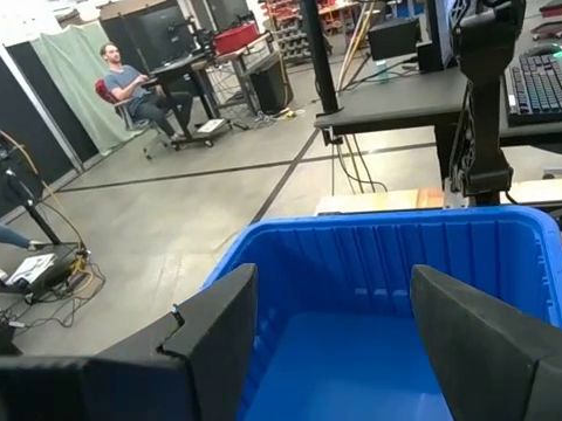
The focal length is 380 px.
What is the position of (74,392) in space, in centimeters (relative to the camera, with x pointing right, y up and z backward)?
(-1.9, -1.7, -3.6)

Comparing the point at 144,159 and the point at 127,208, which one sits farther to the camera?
the point at 144,159

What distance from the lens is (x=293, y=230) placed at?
614 mm

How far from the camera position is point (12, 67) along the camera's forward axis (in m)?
4.502

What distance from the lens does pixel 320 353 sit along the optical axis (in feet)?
2.024

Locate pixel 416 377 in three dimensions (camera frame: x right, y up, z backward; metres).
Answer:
(0.194, -0.239, -0.528)

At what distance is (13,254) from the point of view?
3552 mm

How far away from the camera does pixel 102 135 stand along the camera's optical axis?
5.344 m

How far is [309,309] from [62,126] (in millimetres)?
5349

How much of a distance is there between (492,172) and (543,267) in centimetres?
26.0

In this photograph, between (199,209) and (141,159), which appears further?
(141,159)

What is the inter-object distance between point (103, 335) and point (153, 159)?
2950 millimetres

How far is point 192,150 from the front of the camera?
4584mm

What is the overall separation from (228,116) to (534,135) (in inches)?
173.15

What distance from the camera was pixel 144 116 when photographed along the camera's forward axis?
14.379 ft

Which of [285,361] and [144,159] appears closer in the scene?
[285,361]

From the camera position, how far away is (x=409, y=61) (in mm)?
1254

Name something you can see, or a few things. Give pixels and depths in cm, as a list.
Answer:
- seated person [139,87]: 424.9 cm
